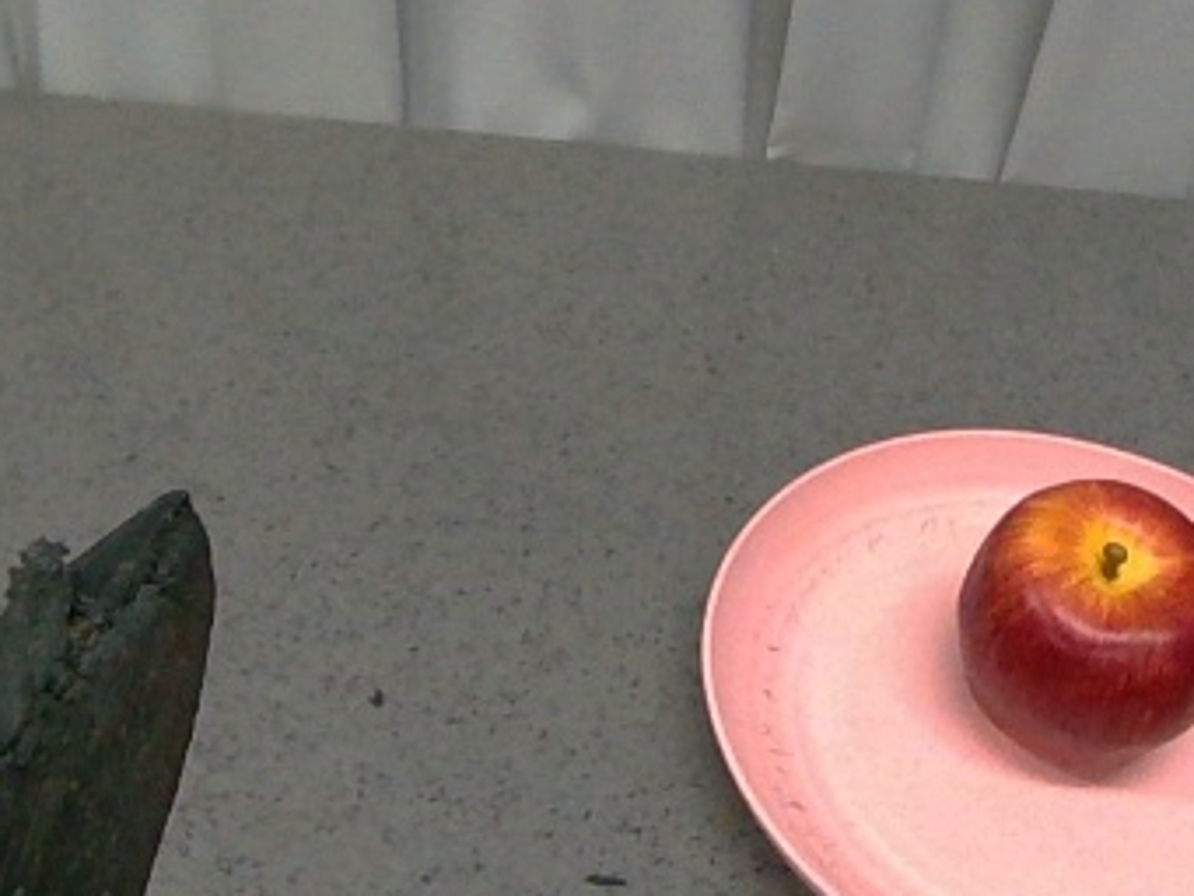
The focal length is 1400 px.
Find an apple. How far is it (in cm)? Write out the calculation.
Position in the image: (1094, 600)
Opposite edges: (994, 525), (1192, 722)
Size in the image = √((1192 − 994)² + (722 − 525)²) = 279 px
Physical size ≈ 7.6 cm
Depth = focal length × physical size / size in the image = 1400 × 7.6 / 279 = 38.1 cm
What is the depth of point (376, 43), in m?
0.74
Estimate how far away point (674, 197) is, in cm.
71.4
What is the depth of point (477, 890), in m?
0.39
